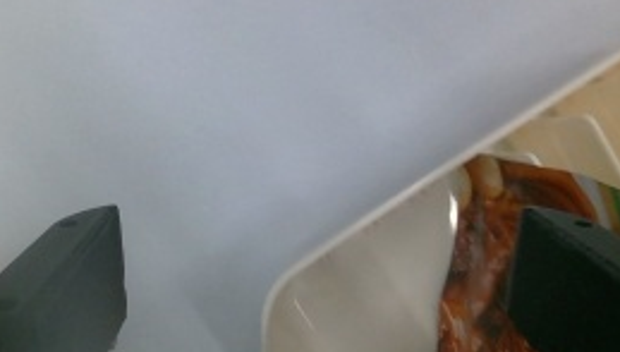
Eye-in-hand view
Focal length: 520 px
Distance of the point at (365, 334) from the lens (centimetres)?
about 24.5 cm
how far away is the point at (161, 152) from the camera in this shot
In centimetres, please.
about 23.7 cm
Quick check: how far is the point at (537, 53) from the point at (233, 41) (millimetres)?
about 139 mm
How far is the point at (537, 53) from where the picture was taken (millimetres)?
about 250 mm
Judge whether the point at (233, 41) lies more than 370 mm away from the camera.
no
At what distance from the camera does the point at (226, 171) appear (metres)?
about 0.239 m
